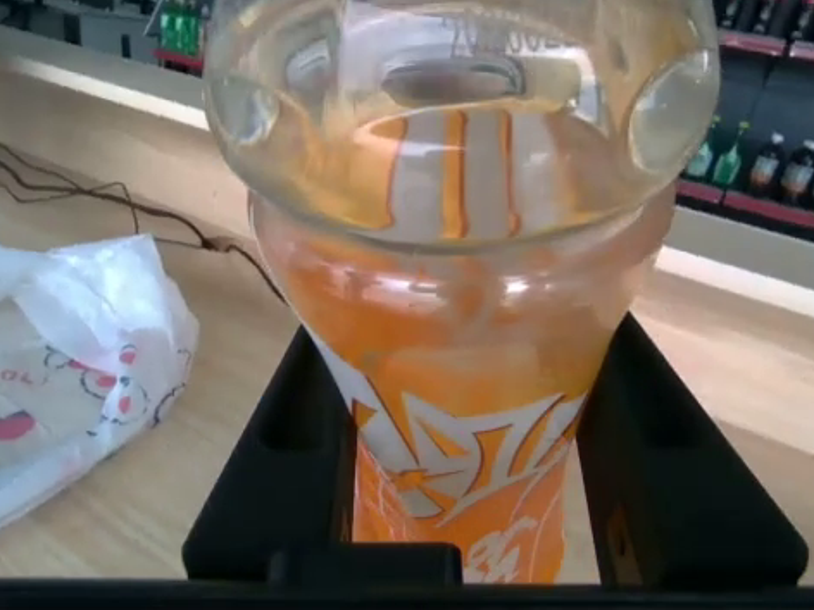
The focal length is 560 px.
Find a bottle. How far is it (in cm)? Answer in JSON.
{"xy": [770, 159], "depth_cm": 147.4}
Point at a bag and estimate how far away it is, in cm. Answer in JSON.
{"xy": [33, 343], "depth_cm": 45.6}
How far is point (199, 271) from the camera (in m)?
0.606
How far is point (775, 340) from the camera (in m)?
0.458
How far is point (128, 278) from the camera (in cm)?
45.2
